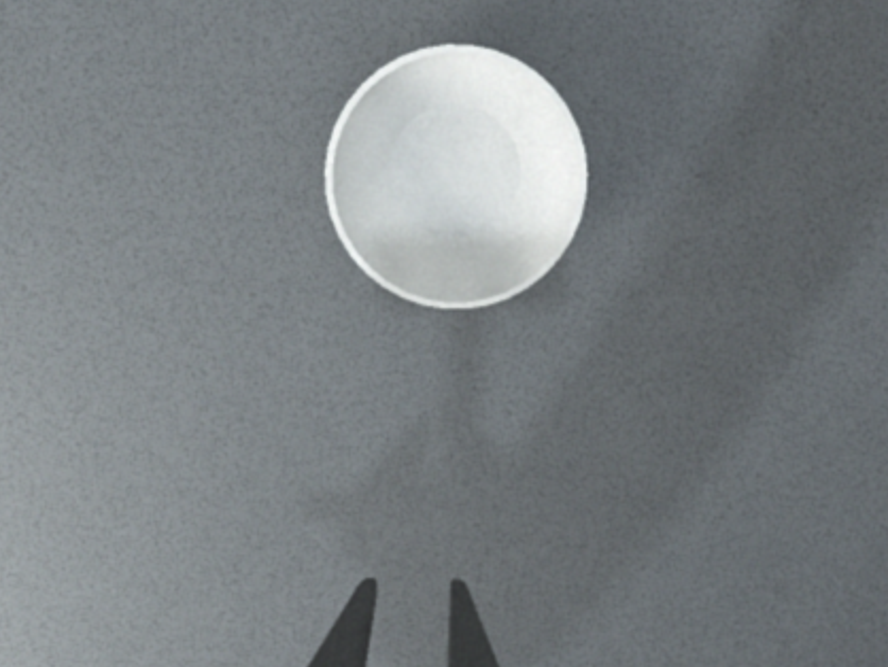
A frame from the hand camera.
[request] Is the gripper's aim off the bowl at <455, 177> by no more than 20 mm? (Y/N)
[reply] N
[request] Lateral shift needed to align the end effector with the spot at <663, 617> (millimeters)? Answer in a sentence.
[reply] My estimate is 129 mm right.
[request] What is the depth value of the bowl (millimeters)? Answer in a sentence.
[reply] Its depth is about 444 mm.
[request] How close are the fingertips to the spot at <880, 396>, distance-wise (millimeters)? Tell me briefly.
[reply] roughly 395 mm
